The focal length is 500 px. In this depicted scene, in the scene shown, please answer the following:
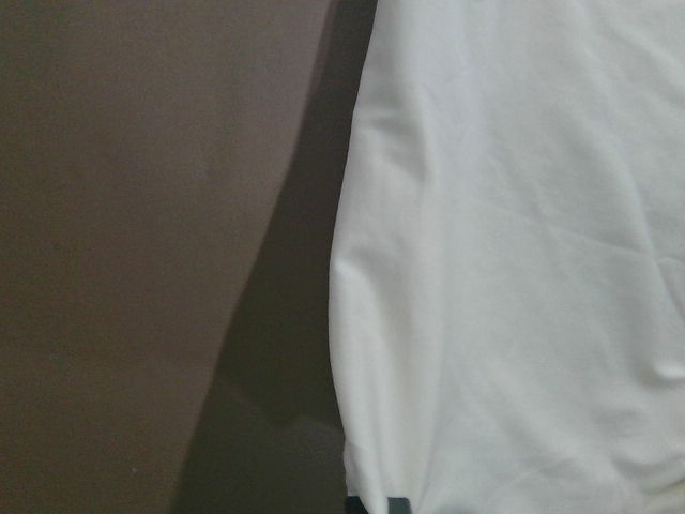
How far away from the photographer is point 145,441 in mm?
204

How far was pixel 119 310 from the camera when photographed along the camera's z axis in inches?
7.86

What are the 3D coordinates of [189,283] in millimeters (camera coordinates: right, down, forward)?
(-63, 10, 206)

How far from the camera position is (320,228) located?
220 millimetres

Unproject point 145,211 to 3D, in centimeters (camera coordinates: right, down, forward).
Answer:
(-8.0, -2.0, 20.1)

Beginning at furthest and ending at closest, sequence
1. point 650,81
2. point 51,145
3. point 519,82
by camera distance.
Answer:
point 650,81
point 519,82
point 51,145

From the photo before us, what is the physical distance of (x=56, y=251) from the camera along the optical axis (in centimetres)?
19.3

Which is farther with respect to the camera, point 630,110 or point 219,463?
point 630,110

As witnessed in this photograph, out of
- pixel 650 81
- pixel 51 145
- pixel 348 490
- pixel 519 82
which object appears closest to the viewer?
pixel 348 490

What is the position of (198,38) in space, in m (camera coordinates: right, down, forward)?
(-0.059, -0.091, 0.205)

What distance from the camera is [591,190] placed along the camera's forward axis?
0.26 m

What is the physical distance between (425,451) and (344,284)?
6.5 centimetres

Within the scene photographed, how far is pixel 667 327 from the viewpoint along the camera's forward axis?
269mm

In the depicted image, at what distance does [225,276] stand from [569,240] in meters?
0.17

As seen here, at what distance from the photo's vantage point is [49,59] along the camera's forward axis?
191 millimetres

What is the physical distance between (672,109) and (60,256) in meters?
0.31

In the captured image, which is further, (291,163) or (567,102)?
(567,102)

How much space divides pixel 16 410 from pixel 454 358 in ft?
0.60

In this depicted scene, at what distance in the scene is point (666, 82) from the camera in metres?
0.27

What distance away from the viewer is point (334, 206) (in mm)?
221

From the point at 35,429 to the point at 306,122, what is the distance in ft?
0.54

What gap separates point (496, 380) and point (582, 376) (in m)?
0.05

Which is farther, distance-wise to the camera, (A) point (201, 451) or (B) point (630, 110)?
(B) point (630, 110)
